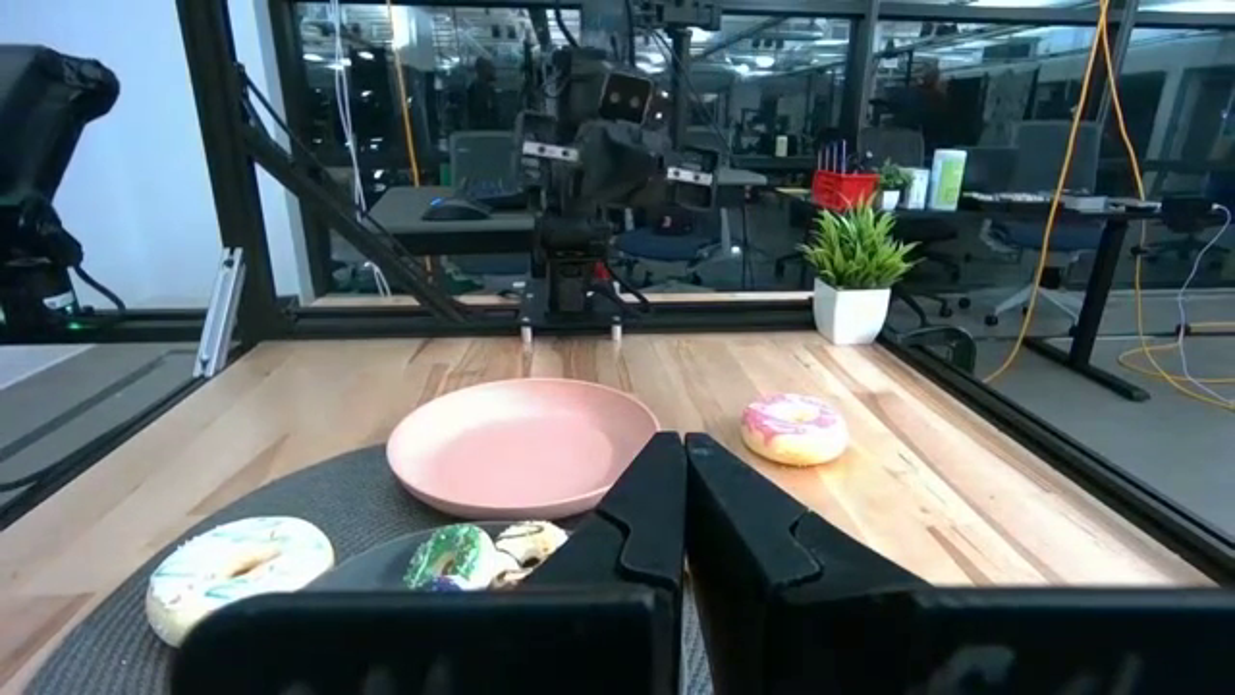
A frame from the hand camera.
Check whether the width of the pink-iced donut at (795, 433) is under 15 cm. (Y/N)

Y

